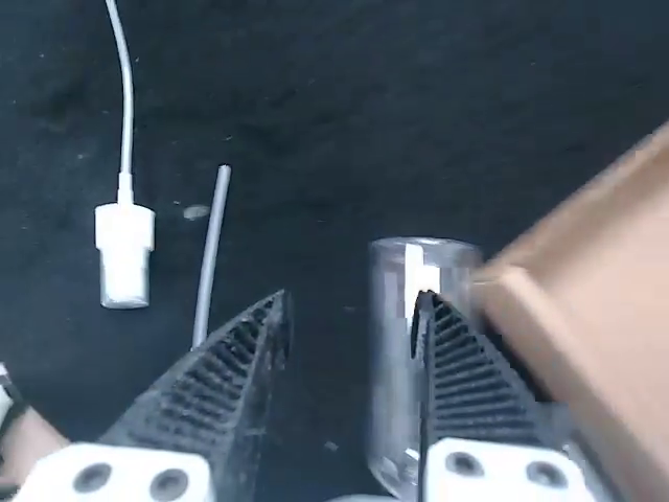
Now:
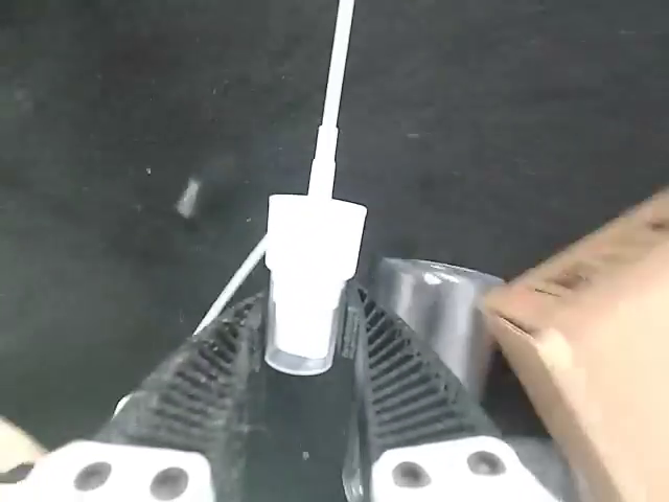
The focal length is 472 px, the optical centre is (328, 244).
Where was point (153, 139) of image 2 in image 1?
[181, 176]
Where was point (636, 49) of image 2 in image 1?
[564, 62]
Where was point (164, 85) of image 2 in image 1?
[188, 133]
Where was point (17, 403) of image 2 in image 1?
[67, 415]
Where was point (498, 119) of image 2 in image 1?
[460, 129]
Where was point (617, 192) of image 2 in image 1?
[572, 175]
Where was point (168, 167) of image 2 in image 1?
[194, 197]
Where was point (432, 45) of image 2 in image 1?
[398, 80]
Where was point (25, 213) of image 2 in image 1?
[77, 246]
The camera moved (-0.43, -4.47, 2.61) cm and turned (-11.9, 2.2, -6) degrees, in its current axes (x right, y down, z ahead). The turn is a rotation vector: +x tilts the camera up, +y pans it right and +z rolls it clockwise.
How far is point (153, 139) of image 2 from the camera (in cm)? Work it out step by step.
Same point in image 1: (181, 176)
Lens distortion: small
With the camera's turn undone = (181, 176) rotated by (11.9, -2.2, 6) degrees = (166, 52)
Parallax in y = 52 − 139 = -87 px
Pixels from centre = 52 − 244 = -192 px
Depth = (focal length × move down − pixels from centre × move ahead) / parallax = (472 × (-4.47) − (-192) × 2.61) / (-87) = (-2109.84 − (-501.12)) / (-87) = -1608.72 / (-87) = 18.5 cm
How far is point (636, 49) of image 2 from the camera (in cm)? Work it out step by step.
Same point in image 1: (564, 62)
Lens distortion: small
With the camera's turn undone = (564, 62) rotated by (11.9, -2.2, 6) degrees = (589, -28)
Parallax in y = -28 − 49 = -77 px
Pixels from centre = -28 − 244 = -272 px
Depth = (focal length × move down − pixels from centre × move ahead) / parallax = (472 × (-4.47) − (-272) × 2.61) / (-77) = (-2109.84 − (-709.92)) / (-77) = -1399.92 / (-77) = 18.2 cm
